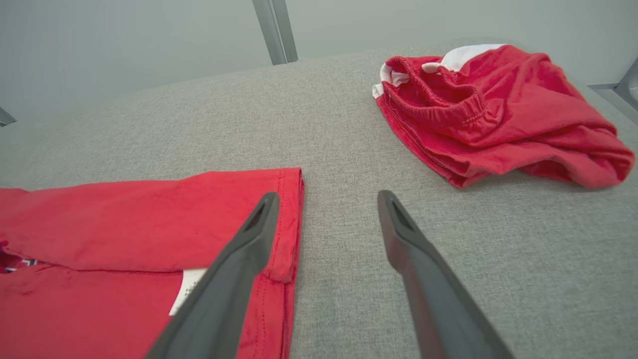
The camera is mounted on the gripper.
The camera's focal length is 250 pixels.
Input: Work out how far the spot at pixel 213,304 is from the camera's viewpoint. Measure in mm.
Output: 61 mm
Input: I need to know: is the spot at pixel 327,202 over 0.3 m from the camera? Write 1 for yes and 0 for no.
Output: 0
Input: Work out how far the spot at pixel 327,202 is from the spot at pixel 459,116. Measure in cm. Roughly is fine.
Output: 12 cm
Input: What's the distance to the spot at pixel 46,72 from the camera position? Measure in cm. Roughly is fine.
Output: 68 cm
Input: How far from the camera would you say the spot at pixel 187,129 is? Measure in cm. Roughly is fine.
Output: 29 cm
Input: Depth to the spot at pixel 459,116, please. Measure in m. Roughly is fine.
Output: 0.18 m
